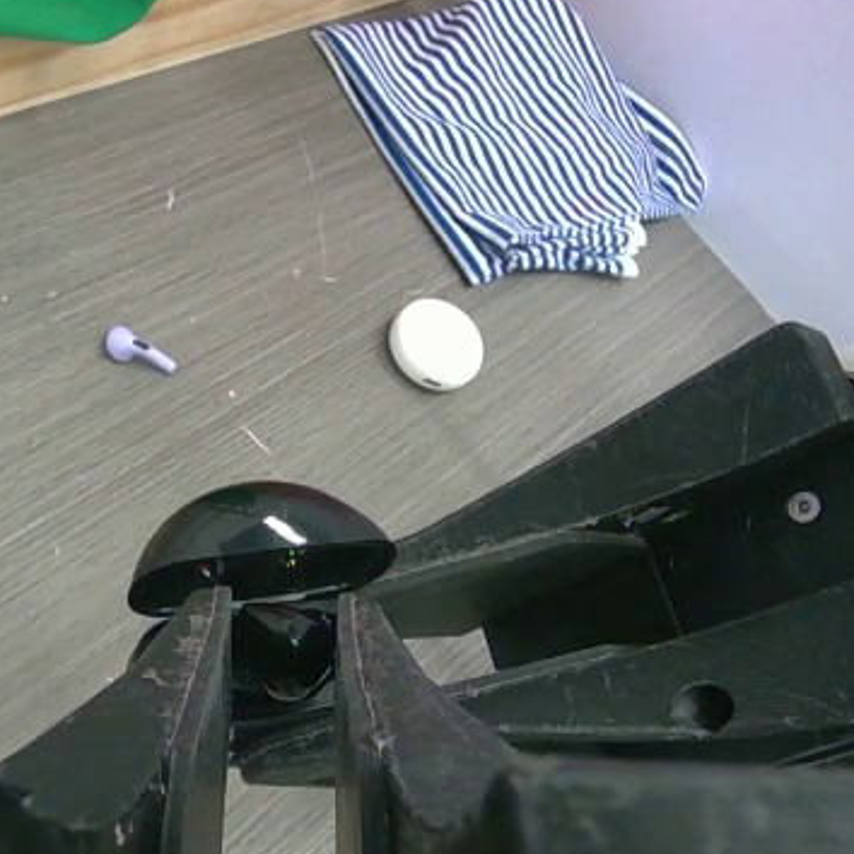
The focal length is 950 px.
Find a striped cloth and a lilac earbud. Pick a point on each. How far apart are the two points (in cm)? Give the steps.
Striped cloth: pixel (536, 165), depth ≈ 56.3 cm
Lilac earbud: pixel (124, 346), depth ≈ 41.0 cm
Difference across the image ≈ 25.8 cm
Depth difference = 56.3 - 41.0 = 15.3 cm
Total distance = sqrt(difference across the image^2 + depth difference^2) = sqrt(25.8^2 + 15.3^2) = 30.0 cm
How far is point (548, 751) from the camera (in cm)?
17.0
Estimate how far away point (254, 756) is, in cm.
16.8
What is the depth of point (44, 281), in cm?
42.2
